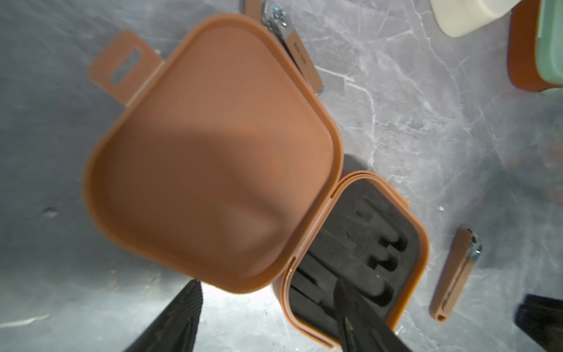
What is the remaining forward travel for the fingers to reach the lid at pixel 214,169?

~4.1 cm

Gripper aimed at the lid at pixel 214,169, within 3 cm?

nope

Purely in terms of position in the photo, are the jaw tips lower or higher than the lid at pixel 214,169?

lower

